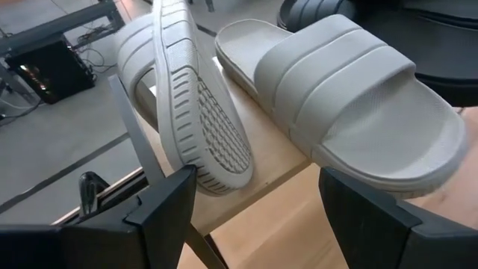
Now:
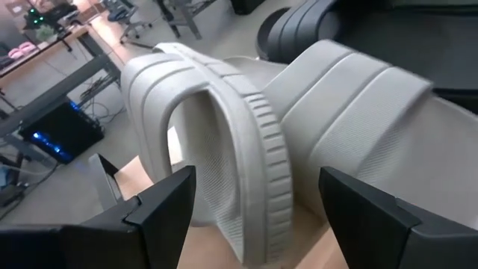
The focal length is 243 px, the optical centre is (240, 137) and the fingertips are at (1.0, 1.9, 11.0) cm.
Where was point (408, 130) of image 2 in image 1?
[387, 98]
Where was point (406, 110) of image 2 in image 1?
[386, 80]
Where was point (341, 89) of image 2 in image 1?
[343, 53]
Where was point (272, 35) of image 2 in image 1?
[295, 7]
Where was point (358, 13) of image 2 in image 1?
[371, 6]
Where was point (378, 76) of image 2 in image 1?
[374, 50]
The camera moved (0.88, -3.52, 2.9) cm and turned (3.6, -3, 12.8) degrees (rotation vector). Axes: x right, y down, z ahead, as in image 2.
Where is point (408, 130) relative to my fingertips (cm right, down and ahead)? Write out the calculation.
Same point in image 1: (387, 98)
Lens distortion: small
Corrected for the turn = (387, 98) rotated by (-3.6, 3, -12.8) degrees = (392, 79)
Shift in y = 79 - 130 = -51 px
Pixels from centre = 79 - 137 = -58 px
Depth = (focal length * move down - pixels from centre * move ahead) / shift = (243 * (-3.52) - (-58) * 2.9) / (-51) = (-855.36 - (-168.2)) / (-51) = -687.16 / (-51) = 13.5 cm
Right of the camera ≈ 9.5 cm
Down from the camera ≈ -0.4 cm
Offset = (right, down, depth) - fingertips = (9.5, -0.4, 13.5) - (1.0, 1.9, 11.0) = (8.5, -2.3, 2.5) cm
Between the fingers? no
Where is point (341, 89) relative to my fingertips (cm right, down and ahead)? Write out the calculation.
Same point in image 1: (343, 53)
Lens distortion: small
Corrected for the turn = (343, 53) rotated by (-3.6, 3, -12.8) degrees = (336, 46)
Shift in y = 46 - 89 = -43 px
Pixels from centre = 46 - 137 = -91 px
Depth = (focal length * move down - pixels from centre * move ahead) / shift = (243 * (-3.52) - (-91) * 2.9) / (-43) = (-855.36 - (-263.9)) / (-43) = -591.46 / (-43) = 13.8 cm
Right of the camera = (x - centre x) * depth / focal length = (341 - 240) * 13.8 / 243 = 5.7 cm
Down from the camera = (y - centre y) * depth / focal length = (89 - 137) * 13.8 / 243 = -2.7 cm
Offset = (right, down, depth) - fingertips = (5.7, -2.7, 13.8) - (1.0, 1.9, 11.0) = (4.7, -4.6, 2.8) cm
Between the fingers? no
